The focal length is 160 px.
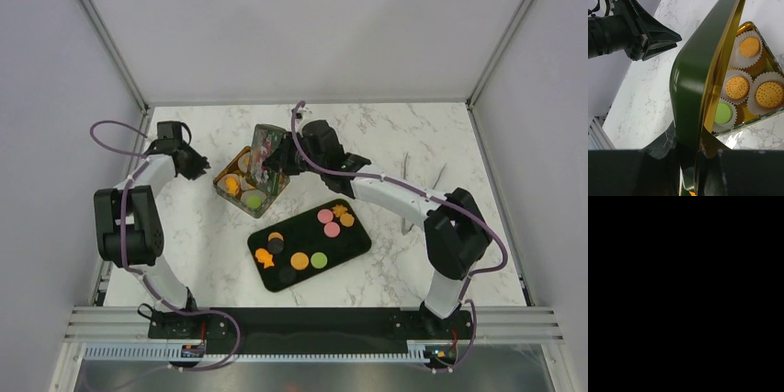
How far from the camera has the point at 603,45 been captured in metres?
0.252

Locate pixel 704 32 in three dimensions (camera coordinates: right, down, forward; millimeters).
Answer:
(10, -33, 81)

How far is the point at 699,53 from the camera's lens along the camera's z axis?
0.072 m

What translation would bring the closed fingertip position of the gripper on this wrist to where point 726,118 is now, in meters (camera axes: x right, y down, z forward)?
(0.082, 0.020, 0.173)

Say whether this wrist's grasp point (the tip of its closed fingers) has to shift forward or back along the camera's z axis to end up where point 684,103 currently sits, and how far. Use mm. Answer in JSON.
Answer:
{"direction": "back", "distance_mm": 77}

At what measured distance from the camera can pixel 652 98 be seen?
0.478m

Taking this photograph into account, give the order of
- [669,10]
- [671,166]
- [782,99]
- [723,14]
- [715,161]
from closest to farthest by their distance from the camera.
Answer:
[715,161] → [671,166] → [723,14] → [782,99] → [669,10]

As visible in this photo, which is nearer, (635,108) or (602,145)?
(635,108)

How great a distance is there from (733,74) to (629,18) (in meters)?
0.215

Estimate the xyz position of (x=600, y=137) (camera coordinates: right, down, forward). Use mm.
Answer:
(-325, 151, 607)

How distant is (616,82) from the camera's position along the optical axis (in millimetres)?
640

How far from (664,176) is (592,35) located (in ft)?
0.844

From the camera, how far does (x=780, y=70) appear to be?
253 mm

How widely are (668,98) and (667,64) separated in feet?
0.327

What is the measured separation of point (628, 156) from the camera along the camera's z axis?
0.109 feet

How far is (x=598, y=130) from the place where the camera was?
2.038 ft

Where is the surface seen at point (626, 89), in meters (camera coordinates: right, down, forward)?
(-0.207, -0.028, 0.560)

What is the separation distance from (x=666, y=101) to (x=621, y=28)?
8.89 inches

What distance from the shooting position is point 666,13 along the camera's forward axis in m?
0.504

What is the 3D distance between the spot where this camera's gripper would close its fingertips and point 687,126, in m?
0.070

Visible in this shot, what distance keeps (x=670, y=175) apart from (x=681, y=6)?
507mm

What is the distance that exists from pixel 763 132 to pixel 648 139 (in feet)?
1.007

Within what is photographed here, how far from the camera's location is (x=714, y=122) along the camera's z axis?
337 mm

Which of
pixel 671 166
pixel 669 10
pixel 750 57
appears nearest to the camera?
pixel 671 166

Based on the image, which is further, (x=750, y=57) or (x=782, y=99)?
(x=750, y=57)

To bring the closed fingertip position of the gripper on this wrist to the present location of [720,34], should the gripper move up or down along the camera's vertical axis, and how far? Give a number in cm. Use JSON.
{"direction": "up", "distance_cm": 5.2}
